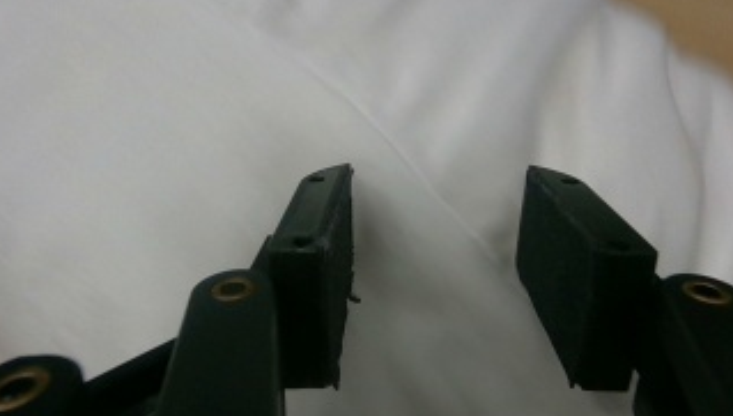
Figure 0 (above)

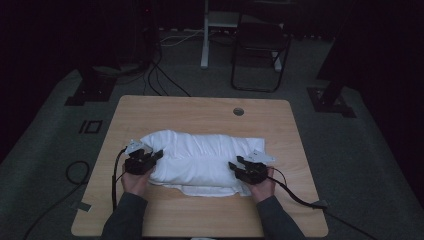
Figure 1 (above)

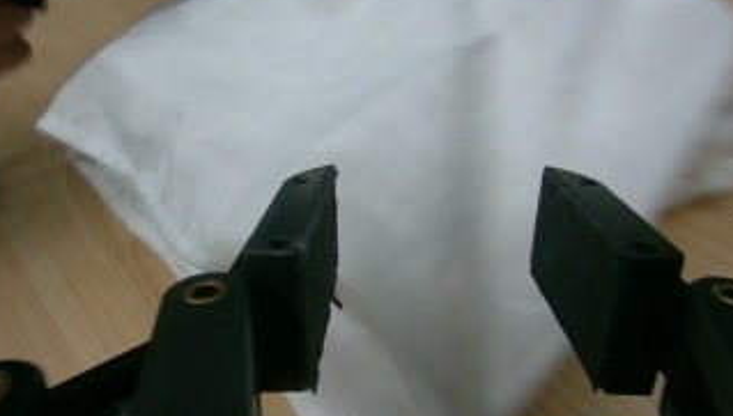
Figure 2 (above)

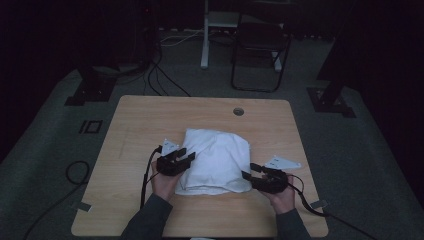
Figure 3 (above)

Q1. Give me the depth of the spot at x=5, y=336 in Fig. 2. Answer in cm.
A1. 23.2 cm.

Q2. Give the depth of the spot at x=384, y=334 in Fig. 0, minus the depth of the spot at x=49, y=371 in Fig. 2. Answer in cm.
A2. -6.6 cm.

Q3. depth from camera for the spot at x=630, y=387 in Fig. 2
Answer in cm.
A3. 7.4 cm.

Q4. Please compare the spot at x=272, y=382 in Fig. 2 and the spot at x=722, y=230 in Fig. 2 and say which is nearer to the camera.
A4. The spot at x=272, y=382 in Fig. 2.

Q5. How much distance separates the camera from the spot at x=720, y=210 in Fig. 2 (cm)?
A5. 19.8 cm.

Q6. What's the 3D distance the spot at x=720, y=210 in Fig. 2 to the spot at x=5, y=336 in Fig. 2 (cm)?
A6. 31.3 cm.

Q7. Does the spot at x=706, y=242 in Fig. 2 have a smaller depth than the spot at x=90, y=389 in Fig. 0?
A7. No.

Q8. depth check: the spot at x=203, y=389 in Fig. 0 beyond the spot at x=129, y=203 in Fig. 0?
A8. No.

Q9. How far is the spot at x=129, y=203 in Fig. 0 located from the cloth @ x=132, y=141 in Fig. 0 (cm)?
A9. 2.9 cm.

